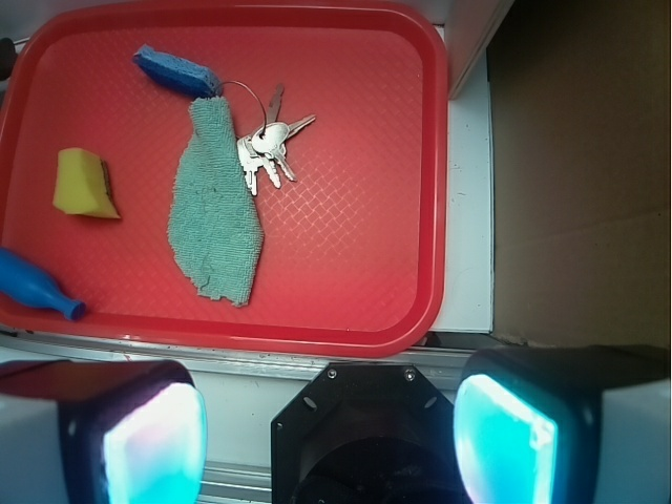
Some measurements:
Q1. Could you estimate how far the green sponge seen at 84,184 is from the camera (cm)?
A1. 27.2 cm

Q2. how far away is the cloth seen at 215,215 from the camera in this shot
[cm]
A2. 29.0 cm

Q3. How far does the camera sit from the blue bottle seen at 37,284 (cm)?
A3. 27.4 cm

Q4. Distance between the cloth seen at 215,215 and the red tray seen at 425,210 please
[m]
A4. 0.178 m

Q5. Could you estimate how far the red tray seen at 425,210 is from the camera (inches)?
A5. 11.6 in

